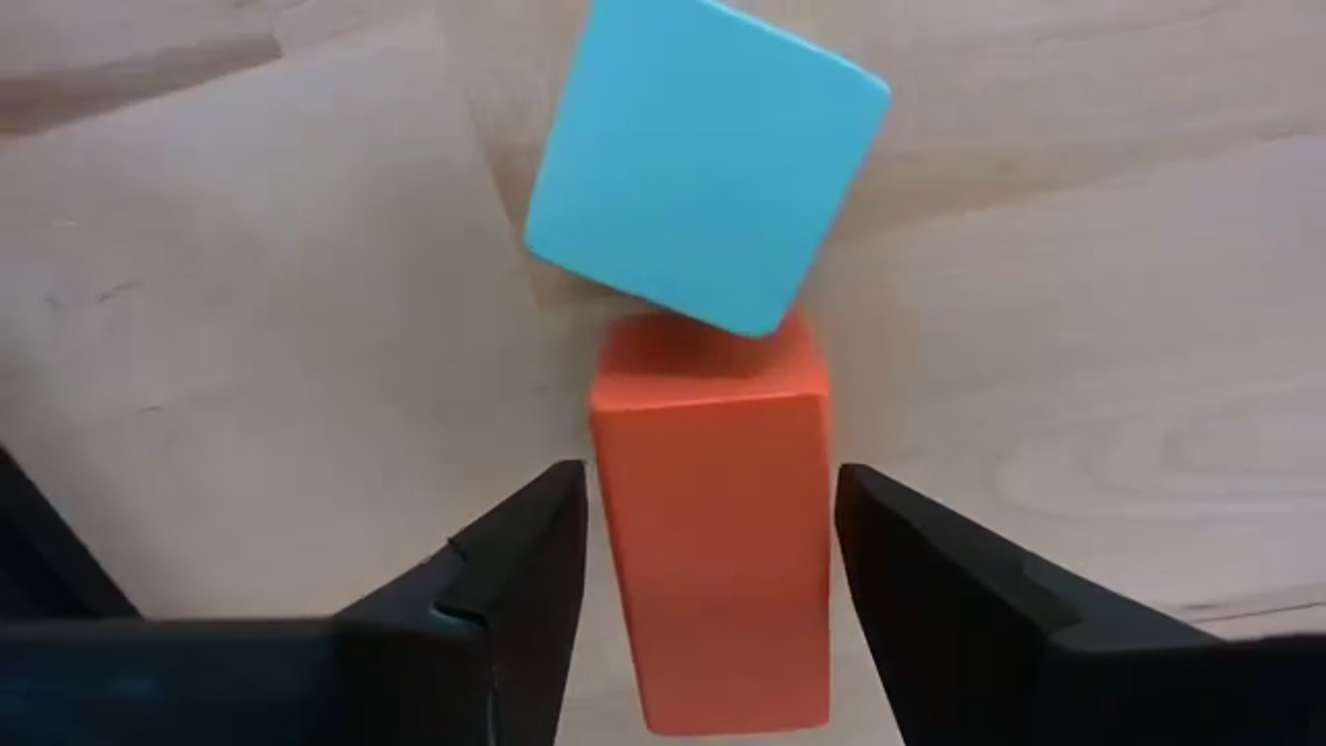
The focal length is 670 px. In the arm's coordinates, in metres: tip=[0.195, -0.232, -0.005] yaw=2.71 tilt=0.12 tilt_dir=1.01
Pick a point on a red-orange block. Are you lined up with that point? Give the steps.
Red-orange block: pixel (711, 396)
Spot straight below the gripper: (729, 496)
Error right in the picture ≈ -0.004 m
Error up in the picture ≈ 0.029 m
Picture right, in the arm's axes = (cos(yaw), sin(yaw)) = (cos(2.71), sin(2.71)) = (-0.908, 0.418)
Picture up, in the arm's axes = (-sin(yaw), cos(yaw)) = (-0.418, -0.908)
Move = error right · picture right + error up · picture up = -0.004 · (-0.908, 0.418) + 0.029 · (-0.418, -0.908) = (-0.008, -0.028) m
Target = tip + move = (0.195, -0.232) + (-0.008, -0.028) = (0.187, -0.260) m
Distance to move = √((-0.008)² + (-0.028)²) = 0.029 m
Lined up (within 0.02 m)? 0.029 ≥ 0.02, so no
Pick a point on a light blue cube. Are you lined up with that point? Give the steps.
Light blue cube: pixel (719, 121)
Spot straight below the gripper: (729, 496)
Error right in the picture ≈ -0.004 m
Error up in the picture ≈ 0.060 m
Picture right, in the arm's axes = (cos(yaw), sin(yaw)) = (cos(2.71), sin(2.71)) = (-0.908, 0.418)
Picture up, in the arm's axes = (-sin(yaw), cos(yaw)) = (-0.418, -0.908)
Move = error right · picture right + error up · picture up = -0.004 · (-0.908, 0.418) + 0.060 · (-0.418, -0.908) = (-0.021, -0.056) m
Target = tip + move = (0.195, -0.232) + (-0.021, -0.056) = (0.174, -0.288) m
Distance to move = √((-0.021)² + (-0.056)²) = 0.060 m
Lined up (within 0.02 m)? 0.060 ≥ 0.02, so no
